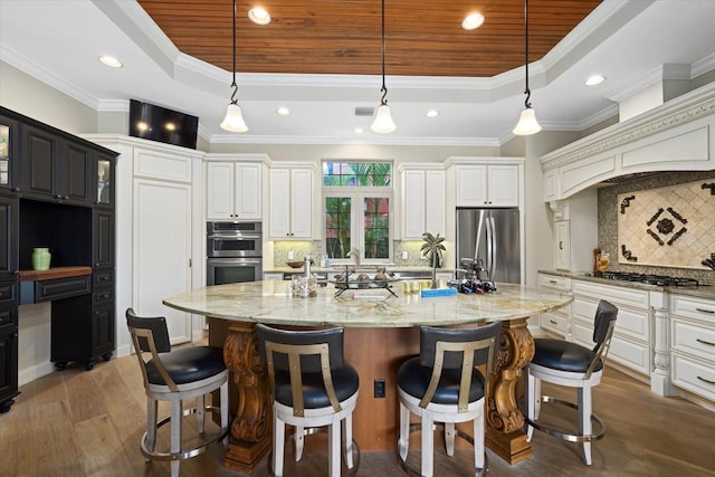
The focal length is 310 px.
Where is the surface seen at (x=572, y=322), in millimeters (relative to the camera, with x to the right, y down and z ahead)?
(2620, 1021, 3783)

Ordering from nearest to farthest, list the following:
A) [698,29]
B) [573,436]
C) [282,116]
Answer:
[573,436] < [698,29] < [282,116]

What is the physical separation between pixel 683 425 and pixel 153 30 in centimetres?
542

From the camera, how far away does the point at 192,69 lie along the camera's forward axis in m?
3.40

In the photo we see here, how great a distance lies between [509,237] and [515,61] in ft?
7.46

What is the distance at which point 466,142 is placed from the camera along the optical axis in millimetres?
5199

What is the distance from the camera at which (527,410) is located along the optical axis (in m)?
2.17

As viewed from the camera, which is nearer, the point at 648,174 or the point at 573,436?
the point at 573,436

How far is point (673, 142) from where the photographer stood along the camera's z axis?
2781 mm

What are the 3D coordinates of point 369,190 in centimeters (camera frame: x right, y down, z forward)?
(20, -83, 536)

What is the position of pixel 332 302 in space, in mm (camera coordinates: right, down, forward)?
(-167, 423, 2062)

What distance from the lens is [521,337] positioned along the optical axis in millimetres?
1873

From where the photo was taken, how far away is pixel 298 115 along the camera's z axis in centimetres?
420

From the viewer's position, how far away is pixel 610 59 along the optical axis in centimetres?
290

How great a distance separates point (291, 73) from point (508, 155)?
3.52 metres

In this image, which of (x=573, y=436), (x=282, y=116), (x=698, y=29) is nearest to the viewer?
(x=573, y=436)

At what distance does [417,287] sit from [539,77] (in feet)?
9.10

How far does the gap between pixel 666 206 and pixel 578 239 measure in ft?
3.32

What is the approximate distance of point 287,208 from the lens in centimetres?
484

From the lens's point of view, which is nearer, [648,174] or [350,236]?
[648,174]

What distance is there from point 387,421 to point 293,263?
123 inches

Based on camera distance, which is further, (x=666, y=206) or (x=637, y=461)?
(x=666, y=206)

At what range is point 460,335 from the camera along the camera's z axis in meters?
1.47
